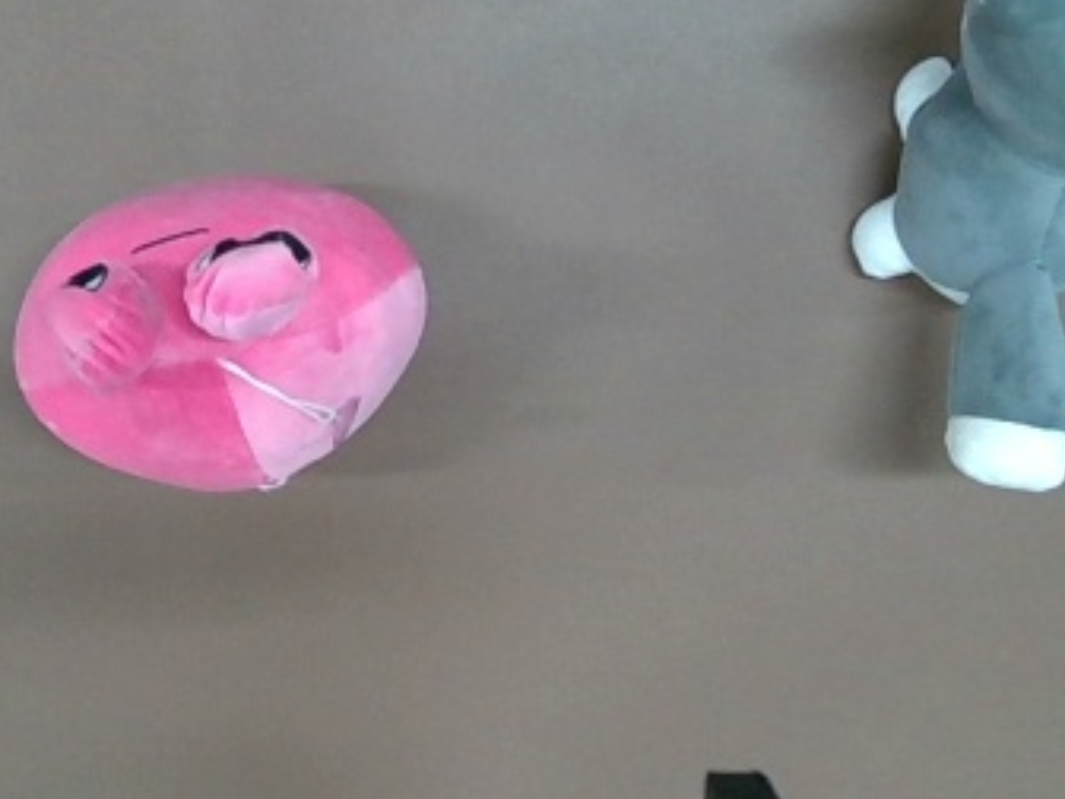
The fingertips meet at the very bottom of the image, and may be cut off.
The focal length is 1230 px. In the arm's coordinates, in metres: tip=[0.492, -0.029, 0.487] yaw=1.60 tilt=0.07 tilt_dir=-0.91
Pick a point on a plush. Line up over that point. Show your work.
Plush: at (217, 328)
Spot straight below the gripper: (446, 319)
Error right in the image ≈ -0.081 m
Error up in the image ≈ 0.022 m
Image right, in the arm's axes = (cos(yaw), sin(yaw)) = (cos(1.60), sin(1.60)) = (-0.029, 1.000)
Image up, in the arm's axes = (-sin(yaw), cos(yaw)) = (-1.000, -0.029)
Move = error right × image right + error up × image up = -0.081 × (-0.029, 1.000) + 0.022 × (-1.000, -0.029) = (-0.020, -0.082) m
Target = tip + move = (0.492, -0.029) + (-0.020, -0.082) = (0.472, -0.111) m
Length of the move = √((-0.020)² + (-0.082)²) = 0.084 m
Already lined up (within 0.02 m)? 0.084 ≥ 0.02, so no
